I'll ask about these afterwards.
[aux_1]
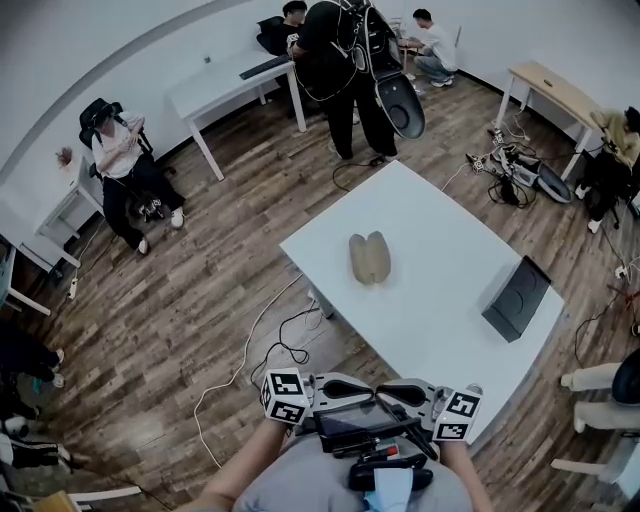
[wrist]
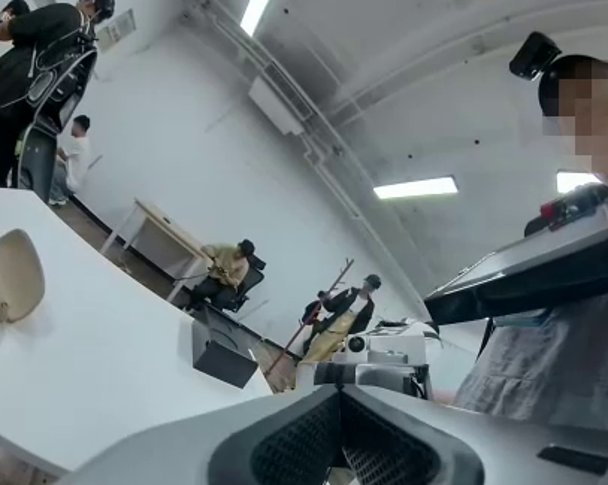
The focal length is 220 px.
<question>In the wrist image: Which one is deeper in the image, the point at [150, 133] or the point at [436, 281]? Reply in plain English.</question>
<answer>The farther one is the point at [436, 281].</answer>
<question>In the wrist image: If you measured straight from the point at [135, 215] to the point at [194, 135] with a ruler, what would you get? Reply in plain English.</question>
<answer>Best guess: 1.39 m.</answer>
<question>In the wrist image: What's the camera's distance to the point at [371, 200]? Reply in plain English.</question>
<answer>The camera is 3.74 m from the point at [371, 200].</answer>
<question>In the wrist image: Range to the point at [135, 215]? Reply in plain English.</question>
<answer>Roughly 2.82 m from the viewpoint.</answer>
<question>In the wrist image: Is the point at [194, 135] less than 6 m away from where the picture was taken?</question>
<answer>Yes.</answer>
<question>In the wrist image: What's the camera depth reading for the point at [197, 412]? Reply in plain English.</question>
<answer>I'd say 0.31 m.</answer>
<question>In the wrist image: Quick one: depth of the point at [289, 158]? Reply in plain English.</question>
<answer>It's 3.58 m away.</answer>
